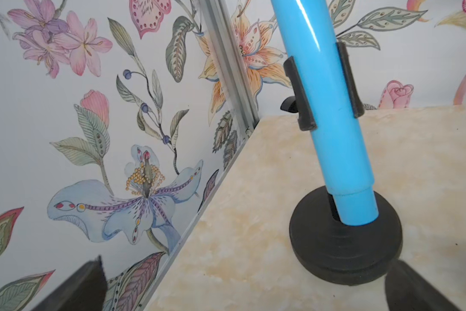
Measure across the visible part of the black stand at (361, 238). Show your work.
Actual size ≈ 10.4 cm
Edges: (289, 230), (402, 243)
Size in the image = √((402 − 289)² + (243 − 230)²) = 114 px
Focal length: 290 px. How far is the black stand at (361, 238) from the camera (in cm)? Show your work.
Depth = focal length × actual size ÷ size in the image = 290 × 10.4 ÷ 114 = 26.5 cm
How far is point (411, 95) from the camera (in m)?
0.465
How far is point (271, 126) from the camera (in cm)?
53.2
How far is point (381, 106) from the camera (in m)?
0.494
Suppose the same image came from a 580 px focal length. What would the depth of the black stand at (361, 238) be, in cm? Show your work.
Depth = focal length × actual size ÷ size in the image = 580 × 10.4 ÷ 114 = 52.9 cm
